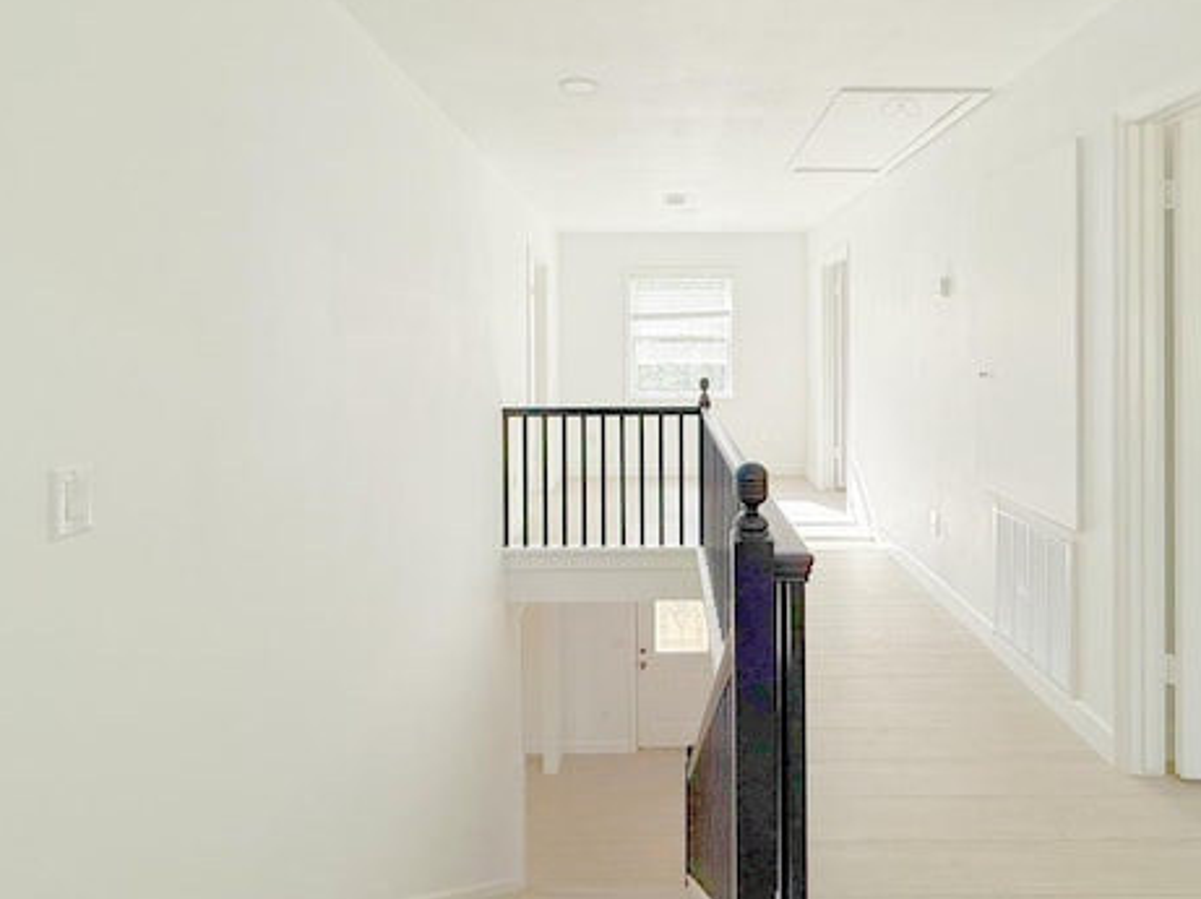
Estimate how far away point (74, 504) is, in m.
1.610
